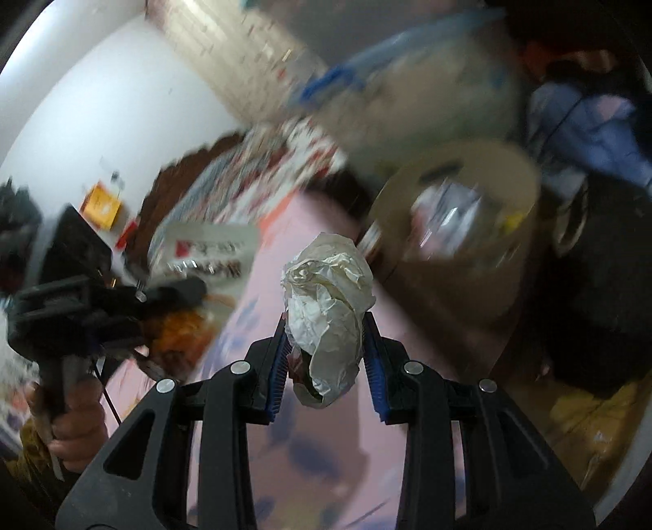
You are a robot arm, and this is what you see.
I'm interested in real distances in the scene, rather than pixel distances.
Q1. How much is the distance from the point at (217,104) to the point at (186,214)?
A1. 4.2 ft

Q2. In terms of distance from the camera, by what margin does the point at (217,104) exceed the point at (372,111)?
A2. 5.6 ft

Q3. Which is nearer to the camera, would you say: the point at (186,214) or the point at (231,200)?
A3. The point at (231,200)

Q4. how far away is the point at (272,106) from the camera in this shot
A4. 5.5 ft

Q5. If I drew a straight line from the point at (131,142) to the point at (231,200), how long would it be?
A5. 5.1 ft

